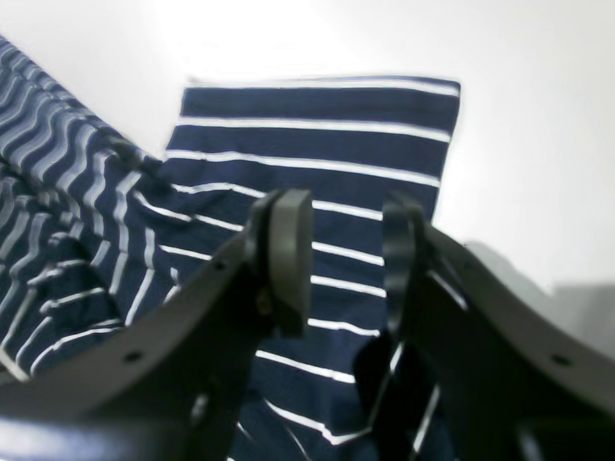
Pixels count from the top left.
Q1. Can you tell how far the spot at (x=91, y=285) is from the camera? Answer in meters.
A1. around 0.294 meters

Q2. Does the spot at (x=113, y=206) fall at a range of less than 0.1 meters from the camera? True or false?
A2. false

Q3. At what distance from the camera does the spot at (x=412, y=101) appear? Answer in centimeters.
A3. around 19.5 centimeters

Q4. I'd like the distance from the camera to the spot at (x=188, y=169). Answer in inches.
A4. around 10.3 inches

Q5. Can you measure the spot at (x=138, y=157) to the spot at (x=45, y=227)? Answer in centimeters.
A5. around 11.8 centimeters

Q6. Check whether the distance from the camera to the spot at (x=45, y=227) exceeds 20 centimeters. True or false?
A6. true

